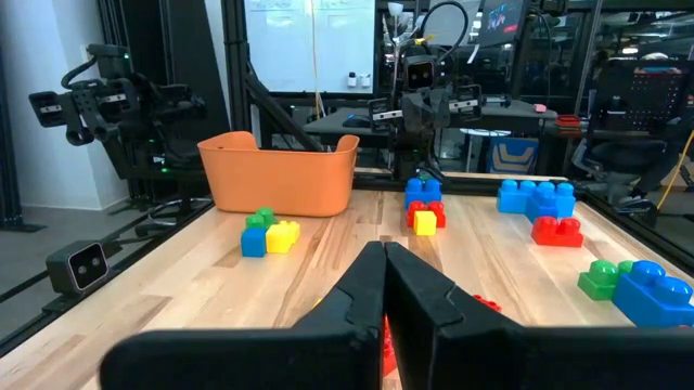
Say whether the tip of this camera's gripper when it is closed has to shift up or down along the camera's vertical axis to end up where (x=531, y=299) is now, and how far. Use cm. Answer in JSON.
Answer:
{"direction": "down", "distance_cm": 10.2}

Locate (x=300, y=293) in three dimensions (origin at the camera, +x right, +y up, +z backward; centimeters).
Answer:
(-6.2, -11.3, -40.9)

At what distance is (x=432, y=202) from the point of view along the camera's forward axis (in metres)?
0.597

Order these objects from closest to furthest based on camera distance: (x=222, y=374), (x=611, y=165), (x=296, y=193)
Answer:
(x=222, y=374) < (x=296, y=193) < (x=611, y=165)

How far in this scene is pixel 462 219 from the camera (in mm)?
629

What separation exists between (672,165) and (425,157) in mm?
2393

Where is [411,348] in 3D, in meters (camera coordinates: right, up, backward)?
(0.012, -0.032, -0.073)

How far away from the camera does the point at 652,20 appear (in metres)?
3.397

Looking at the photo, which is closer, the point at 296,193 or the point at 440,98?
the point at 440,98

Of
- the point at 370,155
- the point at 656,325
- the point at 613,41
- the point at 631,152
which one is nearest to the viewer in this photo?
the point at 656,325

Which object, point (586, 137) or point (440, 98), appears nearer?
point (440, 98)

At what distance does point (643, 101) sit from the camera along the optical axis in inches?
78.21

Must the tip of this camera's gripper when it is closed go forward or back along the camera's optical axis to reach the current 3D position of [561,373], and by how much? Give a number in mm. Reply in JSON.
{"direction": "back", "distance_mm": 73}

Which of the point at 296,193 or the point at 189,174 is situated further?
the point at 189,174

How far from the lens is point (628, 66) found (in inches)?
76.19

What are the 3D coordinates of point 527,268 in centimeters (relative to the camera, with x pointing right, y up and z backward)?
(23.3, -9.7, -47.0)

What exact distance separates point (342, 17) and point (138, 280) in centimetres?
308.0

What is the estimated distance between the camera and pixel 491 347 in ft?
0.132

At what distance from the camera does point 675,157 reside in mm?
2150

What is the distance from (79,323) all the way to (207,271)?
0.447 feet

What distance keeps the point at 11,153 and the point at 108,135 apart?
2.316 metres

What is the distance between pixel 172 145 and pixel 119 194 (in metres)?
2.330

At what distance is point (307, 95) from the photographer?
3300 mm

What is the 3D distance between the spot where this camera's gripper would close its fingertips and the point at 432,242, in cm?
44.5

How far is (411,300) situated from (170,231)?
0.572 meters

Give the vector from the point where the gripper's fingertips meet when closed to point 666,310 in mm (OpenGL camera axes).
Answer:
(286, -91, -222)

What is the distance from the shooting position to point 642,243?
546 mm
